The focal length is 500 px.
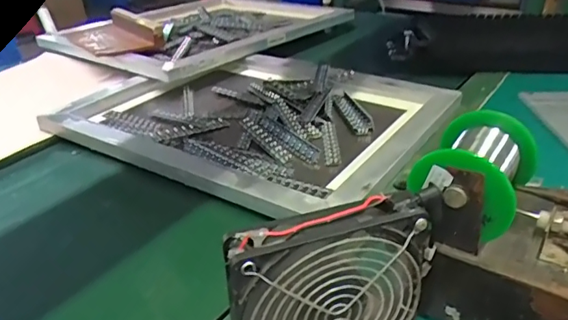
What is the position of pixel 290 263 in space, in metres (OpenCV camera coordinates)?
(0.004, 0.056, 0.273)

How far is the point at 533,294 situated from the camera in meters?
0.32

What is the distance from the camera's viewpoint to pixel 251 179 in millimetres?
520

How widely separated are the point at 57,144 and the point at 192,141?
0.19 metres

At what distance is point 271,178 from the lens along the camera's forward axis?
0.55 m

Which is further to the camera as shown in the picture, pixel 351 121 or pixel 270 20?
pixel 270 20

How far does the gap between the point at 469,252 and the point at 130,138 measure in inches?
16.64

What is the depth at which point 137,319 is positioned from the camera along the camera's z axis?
403mm

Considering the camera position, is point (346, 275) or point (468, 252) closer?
point (346, 275)

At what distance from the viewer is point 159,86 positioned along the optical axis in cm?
76.6

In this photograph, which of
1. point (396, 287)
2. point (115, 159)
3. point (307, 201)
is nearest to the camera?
point (396, 287)

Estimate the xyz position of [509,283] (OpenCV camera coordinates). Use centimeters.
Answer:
(14.6, 8.0, 32.5)

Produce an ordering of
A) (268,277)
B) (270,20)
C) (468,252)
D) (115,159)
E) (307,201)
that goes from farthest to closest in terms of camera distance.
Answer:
(270,20)
(115,159)
(307,201)
(468,252)
(268,277)

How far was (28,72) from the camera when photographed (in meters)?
0.93

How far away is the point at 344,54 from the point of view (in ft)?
3.67

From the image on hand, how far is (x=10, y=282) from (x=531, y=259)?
0.41 metres

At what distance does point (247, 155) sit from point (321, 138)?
10.5 cm

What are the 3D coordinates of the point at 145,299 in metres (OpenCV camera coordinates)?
(-0.116, 0.117, 0.421)

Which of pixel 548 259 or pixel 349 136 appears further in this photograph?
pixel 349 136

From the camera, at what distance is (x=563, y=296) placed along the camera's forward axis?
12.22 inches

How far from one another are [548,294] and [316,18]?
0.92 meters

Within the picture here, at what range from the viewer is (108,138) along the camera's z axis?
0.62m

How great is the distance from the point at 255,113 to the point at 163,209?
21.7 cm
